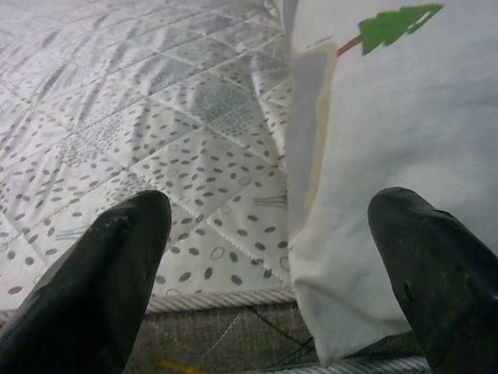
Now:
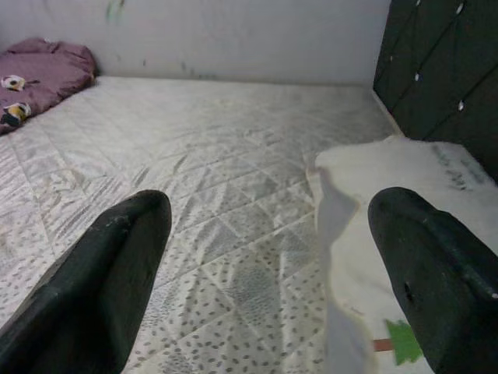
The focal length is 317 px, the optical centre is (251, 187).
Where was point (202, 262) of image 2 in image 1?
[150, 93]
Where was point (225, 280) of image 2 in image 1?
[184, 101]
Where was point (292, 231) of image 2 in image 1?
[261, 51]
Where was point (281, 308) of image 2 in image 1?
[266, 119]
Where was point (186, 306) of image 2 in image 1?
[135, 133]
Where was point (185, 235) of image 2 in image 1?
[121, 74]
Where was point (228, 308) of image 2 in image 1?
[195, 126]
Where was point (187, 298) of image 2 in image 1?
[136, 126]
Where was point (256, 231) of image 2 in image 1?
[215, 57]
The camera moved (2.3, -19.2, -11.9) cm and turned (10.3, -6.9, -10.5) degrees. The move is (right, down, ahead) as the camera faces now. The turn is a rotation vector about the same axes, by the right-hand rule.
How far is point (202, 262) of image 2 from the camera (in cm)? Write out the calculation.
In image 1: (150, 93)
Lens distortion: small
Corrected for the turn = (150, 93) rotated by (-10.3, 6.9, 10.5) degrees = (206, 142)
Disparity in y = 142 - 262 = -120 px
Pixels from centre = 142 - 187 = -45 px
Depth = (focal length · move down - pixels from centre · move ahead) / disparity = (317 · (-19.2) - (-45) · (-11.9)) / (-120) = (-6086.4 - 535.5) / (-120) = -6621.9 / (-120) = 55.2 cm
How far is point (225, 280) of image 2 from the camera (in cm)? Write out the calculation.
In image 1: (184, 101)
Lens distortion: small
Corrected for the turn = (184, 101) rotated by (-10.3, 6.9, 10.5) degrees = (235, 154)
Disparity in y = 154 - 280 = -126 px
Pixels from centre = 154 - 187 = -33 px
Depth = (focal length · move down - pixels from centre · move ahead) / disparity = (317 · (-19.2) - (-33) · (-11.9)) / (-126) = (-6086.4 - 392.7) / (-126) = -6479.1 / (-126) = 51.4 cm
